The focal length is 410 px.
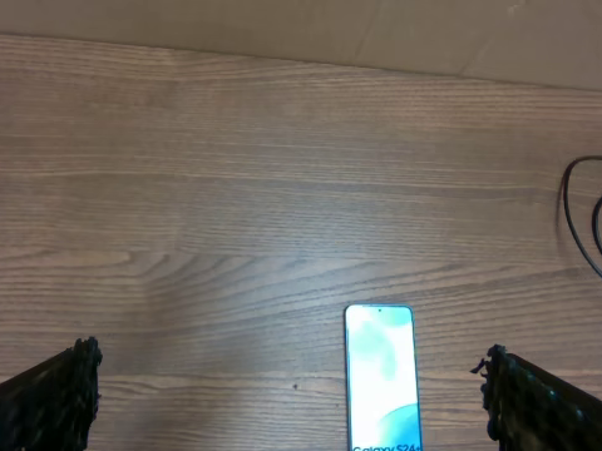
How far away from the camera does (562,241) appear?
20.07 inches

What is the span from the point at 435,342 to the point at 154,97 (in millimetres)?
428

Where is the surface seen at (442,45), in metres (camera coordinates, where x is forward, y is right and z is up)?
(0.498, 0.172, 0.220)

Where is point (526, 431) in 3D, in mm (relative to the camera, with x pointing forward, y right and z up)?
(84, 46, -43)

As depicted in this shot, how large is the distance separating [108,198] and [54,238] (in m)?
0.067

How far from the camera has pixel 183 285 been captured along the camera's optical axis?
1.398ft

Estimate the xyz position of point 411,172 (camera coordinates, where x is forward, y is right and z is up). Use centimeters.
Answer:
(50.3, 13.6, 6.6)

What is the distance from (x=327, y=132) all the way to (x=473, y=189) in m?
0.195

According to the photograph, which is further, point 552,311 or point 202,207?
point 552,311

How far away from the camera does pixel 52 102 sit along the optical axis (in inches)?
17.96

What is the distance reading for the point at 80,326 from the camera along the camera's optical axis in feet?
1.313

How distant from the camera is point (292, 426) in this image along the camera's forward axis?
16.02 inches

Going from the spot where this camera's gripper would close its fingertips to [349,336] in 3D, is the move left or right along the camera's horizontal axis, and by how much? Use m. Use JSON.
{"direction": "right", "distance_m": 0.053}

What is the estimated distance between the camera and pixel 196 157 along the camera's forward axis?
0.465 meters

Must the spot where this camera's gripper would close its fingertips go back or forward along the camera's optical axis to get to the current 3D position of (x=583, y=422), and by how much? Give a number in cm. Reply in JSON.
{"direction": "back", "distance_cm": 2.8}

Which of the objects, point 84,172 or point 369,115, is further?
point 369,115

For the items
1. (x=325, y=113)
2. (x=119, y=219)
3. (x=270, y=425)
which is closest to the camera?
(x=270, y=425)

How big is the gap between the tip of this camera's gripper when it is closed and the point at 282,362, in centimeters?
34.4

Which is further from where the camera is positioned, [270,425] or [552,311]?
[552,311]

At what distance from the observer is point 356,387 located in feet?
1.380

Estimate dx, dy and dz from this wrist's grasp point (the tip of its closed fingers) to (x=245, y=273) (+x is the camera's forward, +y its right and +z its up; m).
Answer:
(0.344, -0.058, -0.018)

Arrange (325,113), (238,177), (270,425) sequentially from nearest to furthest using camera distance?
(270,425) < (238,177) < (325,113)

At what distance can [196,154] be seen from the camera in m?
0.466

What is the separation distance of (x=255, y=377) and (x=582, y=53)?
0.556m

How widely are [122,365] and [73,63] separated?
1.148 feet

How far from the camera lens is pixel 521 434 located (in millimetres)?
85
